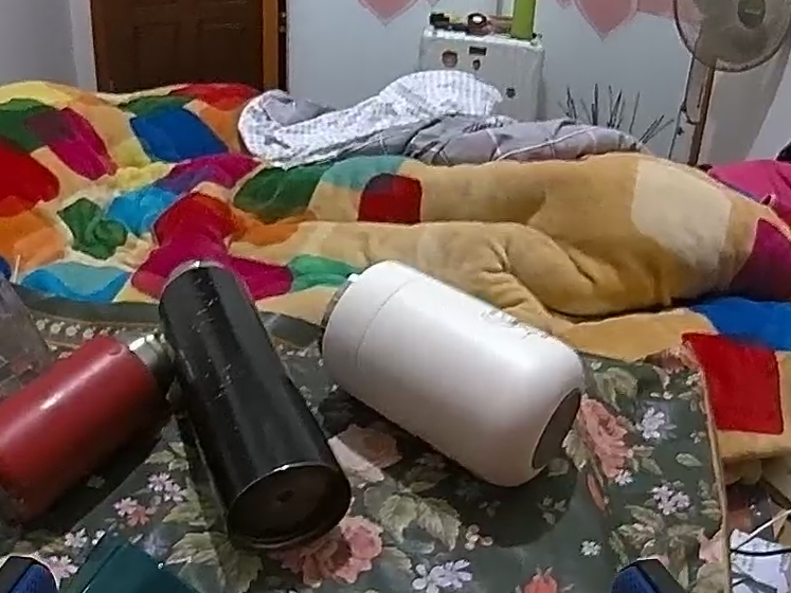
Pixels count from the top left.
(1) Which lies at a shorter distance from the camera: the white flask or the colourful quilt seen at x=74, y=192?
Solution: The white flask is in front.
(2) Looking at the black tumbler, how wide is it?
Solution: That'd be about 5.4 cm.
